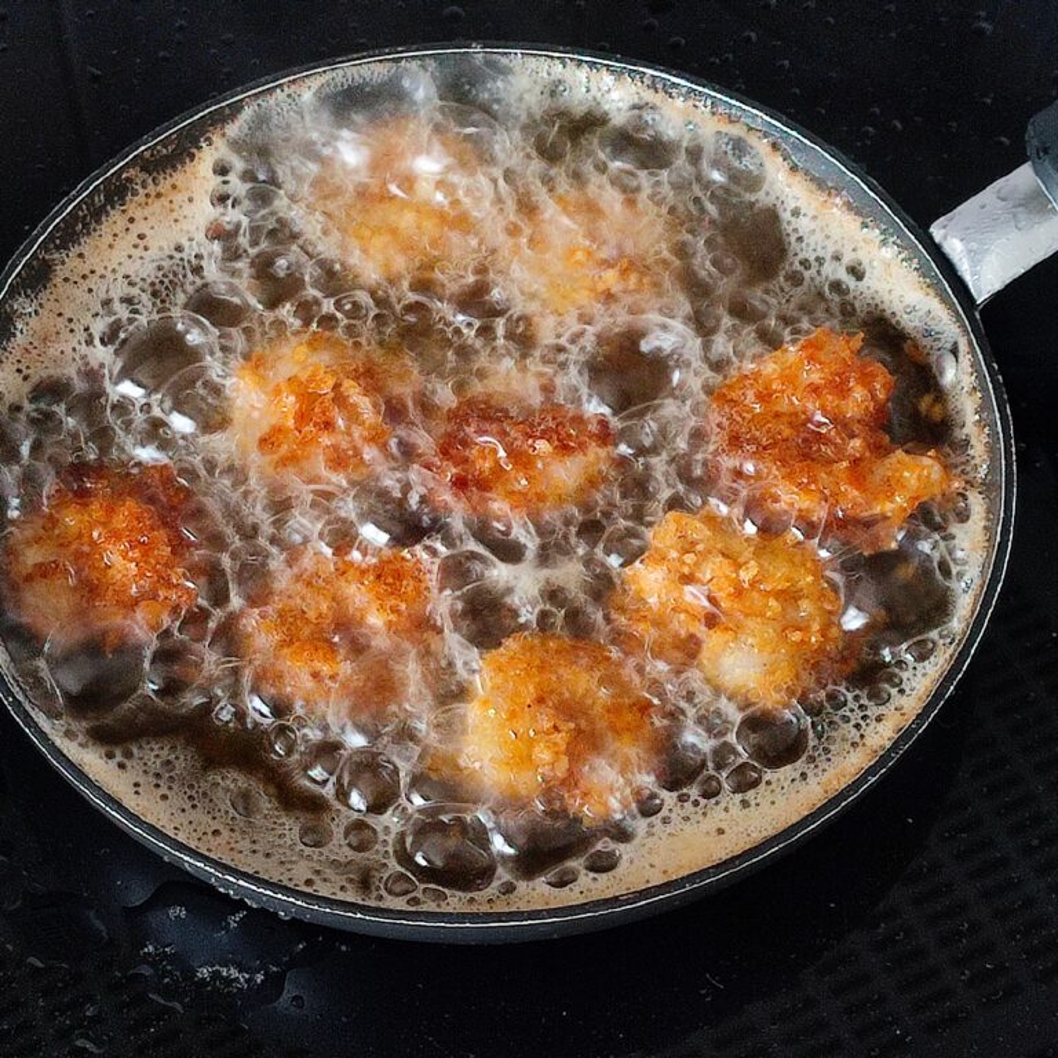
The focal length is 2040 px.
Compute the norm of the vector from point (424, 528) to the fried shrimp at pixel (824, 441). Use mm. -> I get 103 mm.
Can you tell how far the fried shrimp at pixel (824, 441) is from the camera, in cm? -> Roughly 51.3 cm from the viewpoint.
